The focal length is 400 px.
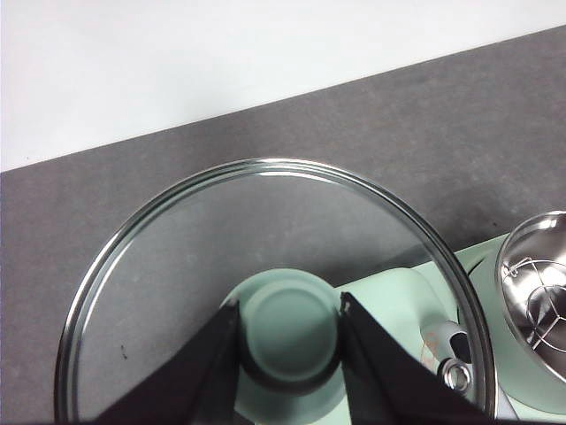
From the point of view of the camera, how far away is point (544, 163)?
0.55 meters

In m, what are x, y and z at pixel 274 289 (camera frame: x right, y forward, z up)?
(-0.004, 0.111, -0.021)

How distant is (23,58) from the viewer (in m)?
0.41

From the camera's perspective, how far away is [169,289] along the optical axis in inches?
18.15

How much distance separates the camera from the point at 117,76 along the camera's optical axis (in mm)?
472

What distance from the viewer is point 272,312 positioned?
0.11 meters

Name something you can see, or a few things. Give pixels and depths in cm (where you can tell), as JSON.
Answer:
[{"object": "glass lid", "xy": [177, 266]}, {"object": "steel knob", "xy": [455, 374]}, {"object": "small steamer", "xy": [539, 292], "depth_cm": 37.9}]

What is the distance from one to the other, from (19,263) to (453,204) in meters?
0.53

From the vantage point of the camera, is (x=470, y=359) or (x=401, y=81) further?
(x=401, y=81)

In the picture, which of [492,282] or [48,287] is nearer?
[492,282]

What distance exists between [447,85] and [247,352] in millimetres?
612

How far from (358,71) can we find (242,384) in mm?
579

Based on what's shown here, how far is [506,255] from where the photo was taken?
358 mm

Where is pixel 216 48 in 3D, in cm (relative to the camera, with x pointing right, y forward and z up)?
(-8.9, 48.7, 19.9)

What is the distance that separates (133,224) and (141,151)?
0.43 meters

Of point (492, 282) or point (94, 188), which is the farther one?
point (94, 188)

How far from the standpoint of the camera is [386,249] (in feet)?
1.48

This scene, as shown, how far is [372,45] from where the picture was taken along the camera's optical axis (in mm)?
579
